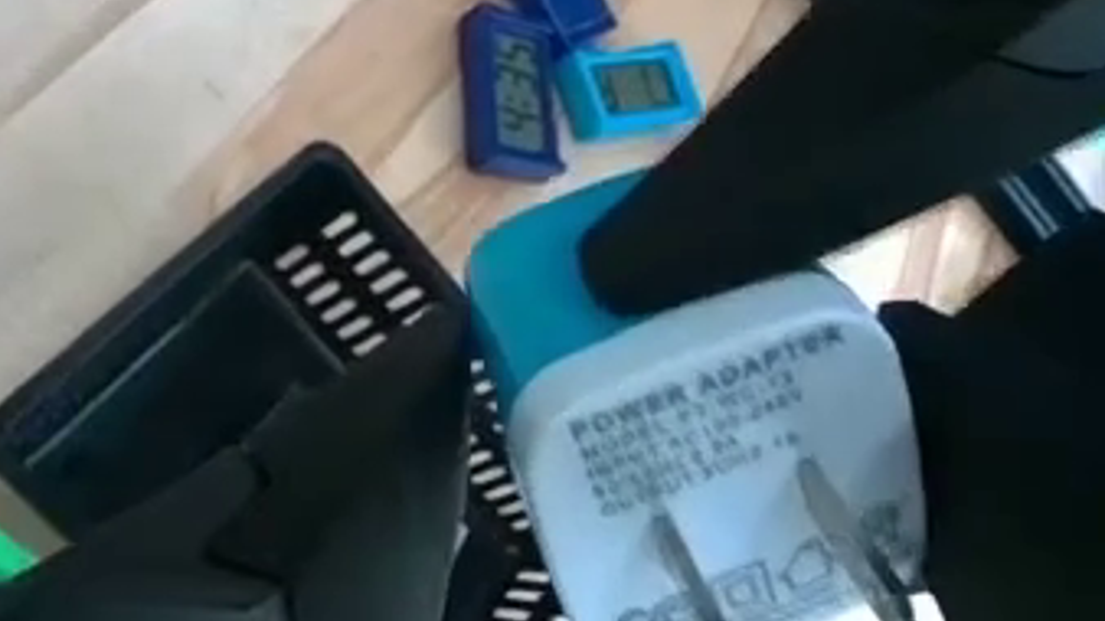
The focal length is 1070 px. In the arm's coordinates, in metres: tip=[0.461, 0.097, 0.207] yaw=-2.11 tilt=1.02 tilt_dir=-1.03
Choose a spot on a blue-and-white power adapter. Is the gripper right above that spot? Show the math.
Blue-and-white power adapter: at (697, 459)
Spot straight below the gripper: (104, 584)
Gap right in the picture ~ -0.014 m, ignoring height (the point only appears right of the landing spot because of the viewpoint)
Gap up in the picture ~ -0.014 m, ignoring height (the point only appears above the landing spot because of the viewpoint)
Picture right, in the arm's axes = (cos(yaw), sin(yaw)) = (cos(-2.11), sin(-2.11)) = (-0.513, -0.858)
Picture up, in the arm's axes = (-sin(yaw), cos(yaw)) = (0.858, -0.513)
Move = gap right * picture right + gap up * picture up = -0.014 * (-0.513, -0.858) + (-0.014) * (0.858, -0.513) = (-0.005, 0.019) m
New position = tip + move = (0.461, 0.097) + (-0.005, 0.019) = (0.456, 0.116) m
Distance to move = sqrt((-0.005)**2 + 0.019**2) = 0.01965 m
Lined up (within 0.02 m)? 0.01965 < 0.02, so yes
